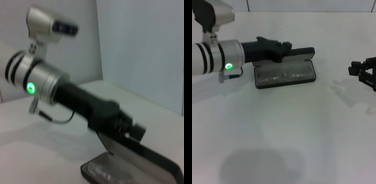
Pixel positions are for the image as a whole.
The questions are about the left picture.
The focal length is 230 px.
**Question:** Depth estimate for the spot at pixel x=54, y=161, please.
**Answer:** The spot at pixel x=54, y=161 sits about 0.456 metres away.

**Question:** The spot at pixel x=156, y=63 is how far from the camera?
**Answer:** Approximately 0.616 metres.

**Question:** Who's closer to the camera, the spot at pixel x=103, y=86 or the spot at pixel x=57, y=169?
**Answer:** The spot at pixel x=57, y=169, it seems.

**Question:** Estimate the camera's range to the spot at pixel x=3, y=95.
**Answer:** The depth is 0.777 metres.

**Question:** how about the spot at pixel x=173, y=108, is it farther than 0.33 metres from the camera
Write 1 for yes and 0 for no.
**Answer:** 1

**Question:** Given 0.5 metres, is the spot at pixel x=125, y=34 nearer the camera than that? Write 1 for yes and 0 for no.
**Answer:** 0

